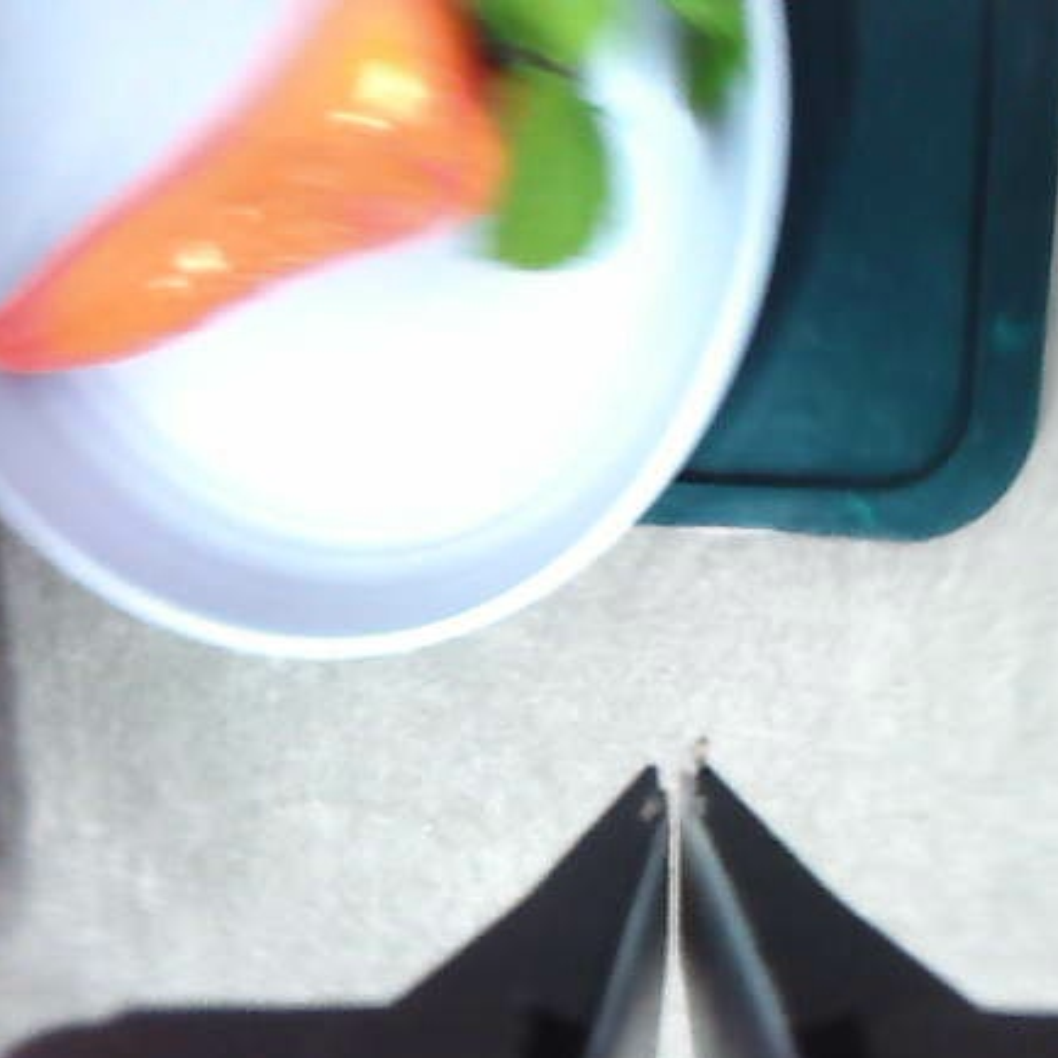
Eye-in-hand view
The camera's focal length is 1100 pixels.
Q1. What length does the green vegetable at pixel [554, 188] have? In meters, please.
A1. 0.032 meters

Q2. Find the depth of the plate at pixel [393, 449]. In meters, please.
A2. 0.229 meters

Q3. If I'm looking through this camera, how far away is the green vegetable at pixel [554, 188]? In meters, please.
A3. 0.188 meters

